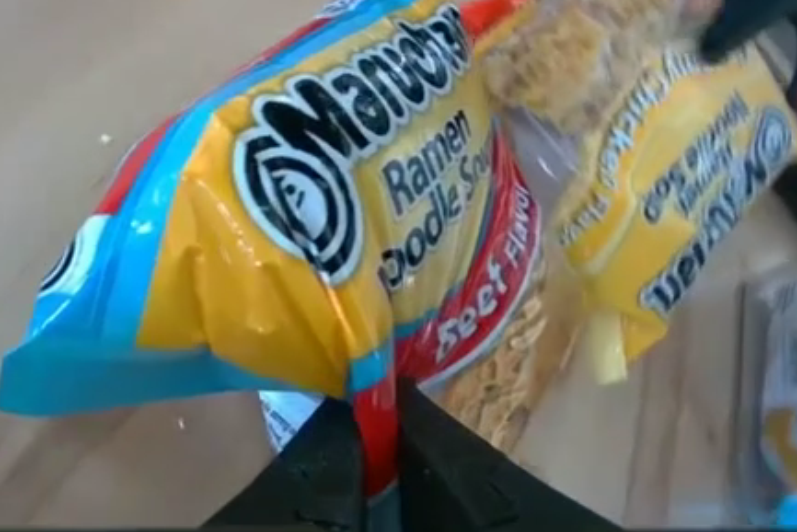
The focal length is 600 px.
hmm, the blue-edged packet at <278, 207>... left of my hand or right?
Horizontally, the blue-edged packet at <278, 207> is offset from the gripper to the left.

